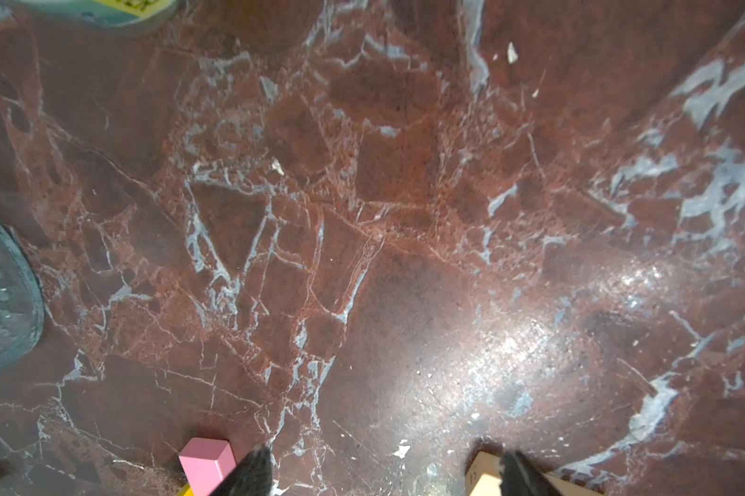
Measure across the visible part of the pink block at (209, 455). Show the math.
Real size ≈ 3.6 cm
Opposite edges: (188, 480), (224, 440)
Size in pixels = √((224 - 188)² + (480 - 440)²) = 54 px
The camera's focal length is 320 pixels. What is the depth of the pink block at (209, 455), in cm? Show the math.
Distance from the camera = focal length · real size / size in pixels = 320 · 3.6 / 54 = 21.3 cm
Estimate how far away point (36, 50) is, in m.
0.147
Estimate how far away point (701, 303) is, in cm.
14.0
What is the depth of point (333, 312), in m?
0.173
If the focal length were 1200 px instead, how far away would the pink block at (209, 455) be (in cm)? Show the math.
Distance from the camera = focal length · real size / size in pixels = 1200 · 3.6 / 54 = 80.0 cm
